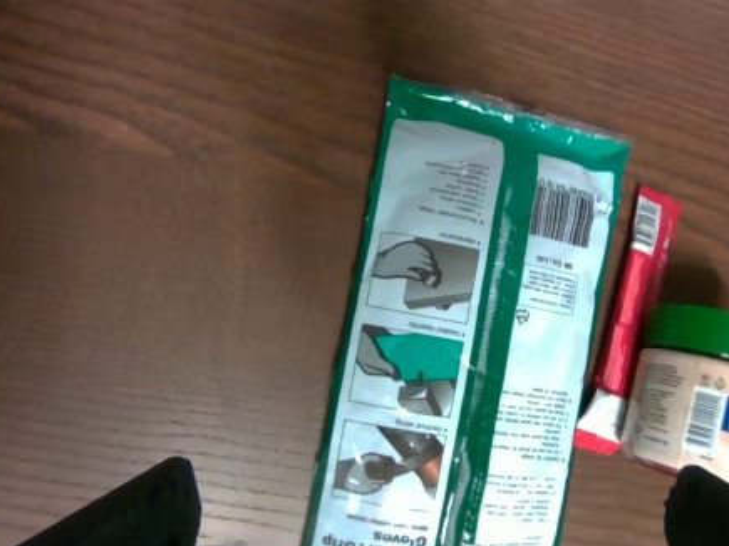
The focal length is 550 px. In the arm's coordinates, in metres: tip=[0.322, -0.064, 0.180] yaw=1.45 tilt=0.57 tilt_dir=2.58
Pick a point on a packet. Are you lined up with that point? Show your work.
Packet: pixel (433, 520)
Spot straight below the gripper: (340, 391)
Gap right in the picture ≈ 0.047 m
Gap up in the picture ≈ -0.064 m
Picture right, in the arm's axes = (cos(yaw), sin(yaw)) = (cos(1.45), sin(1.45)) = (0.121, 0.993)
Picture up, in the arm's axes = (-sin(yaw), cos(yaw)) = (-0.993, 0.121)
Move = gap right * picture right + gap up * picture up = 0.047 * (0.121, 0.993) + (-0.064) * (-0.993, 0.121) = (0.069, 0.039) m
New position = tip + move = (0.322, -0.064) + (0.069, 0.039) = (0.391, -0.025) m
Length of the move = sqrt(0.069^2 + 0.039^2) = 0.079 m
Lined up (within 0.02 m)? 0.079 >= 0.02, so no
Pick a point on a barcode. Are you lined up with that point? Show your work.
Barcode: pixel (563, 203)
Spot straight below the gripper: (340, 391)
Gap right in the picture ≈ 0.117 m
Gap up in the picture ≈ 0.100 m
Picture right, in the arm's axes = (cos(yaw), sin(yaw)) = (cos(1.45), sin(1.45)) = (0.121, 0.993)
Picture up, in the arm's axes = (-sin(yaw), cos(yaw)) = (-0.993, 0.121)
Move = gap right * picture right + gap up * picture up = 0.117 * (0.121, 0.993) + 0.100 * (-0.993, 0.121) = (-0.085, 0.128) m
New position = tip + move = (0.322, -0.064) + (-0.085, 0.128) = (0.237, 0.064) m
Length of the move = sqrt((-0.085)^2 + 0.128^2) = 0.154 m
Lined up (within 0.02 m)? 0.154 >= 0.02, so no
